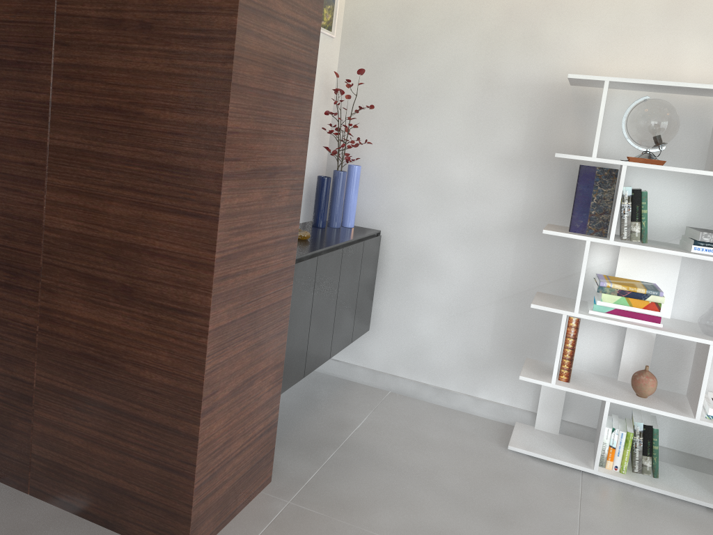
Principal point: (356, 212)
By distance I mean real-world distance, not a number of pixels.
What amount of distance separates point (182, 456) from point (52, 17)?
1.50 meters

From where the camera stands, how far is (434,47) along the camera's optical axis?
3.30 m

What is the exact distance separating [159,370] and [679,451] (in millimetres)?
2524

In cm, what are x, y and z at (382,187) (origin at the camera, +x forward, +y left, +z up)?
(347, -15, 14)

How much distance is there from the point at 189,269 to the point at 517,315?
6.40 feet

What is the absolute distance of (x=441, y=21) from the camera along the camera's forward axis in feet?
10.7

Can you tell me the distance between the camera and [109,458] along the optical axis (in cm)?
208

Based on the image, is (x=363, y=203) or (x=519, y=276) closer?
(x=519, y=276)

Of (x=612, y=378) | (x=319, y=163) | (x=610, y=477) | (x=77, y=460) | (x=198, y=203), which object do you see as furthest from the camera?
(x=319, y=163)

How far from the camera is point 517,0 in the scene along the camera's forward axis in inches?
123

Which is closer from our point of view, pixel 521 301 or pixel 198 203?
pixel 198 203

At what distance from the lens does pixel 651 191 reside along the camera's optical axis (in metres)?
2.97

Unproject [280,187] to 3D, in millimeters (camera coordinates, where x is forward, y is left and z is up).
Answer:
(2181, 270, 88)

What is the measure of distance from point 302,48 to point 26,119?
977 millimetres

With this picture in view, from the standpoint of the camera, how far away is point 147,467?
6.65 feet

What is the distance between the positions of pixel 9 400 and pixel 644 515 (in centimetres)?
257

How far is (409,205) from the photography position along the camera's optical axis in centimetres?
342

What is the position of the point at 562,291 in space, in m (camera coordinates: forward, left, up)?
(3.15, -1.06, -0.40)

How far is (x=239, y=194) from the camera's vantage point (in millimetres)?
1940

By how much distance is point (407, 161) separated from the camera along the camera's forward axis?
11.2ft

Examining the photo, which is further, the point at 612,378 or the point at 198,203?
the point at 612,378

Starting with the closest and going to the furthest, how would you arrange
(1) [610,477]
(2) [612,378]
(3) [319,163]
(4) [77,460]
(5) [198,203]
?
(5) [198,203], (4) [77,460], (1) [610,477], (2) [612,378], (3) [319,163]

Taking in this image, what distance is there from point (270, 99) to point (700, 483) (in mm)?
2633
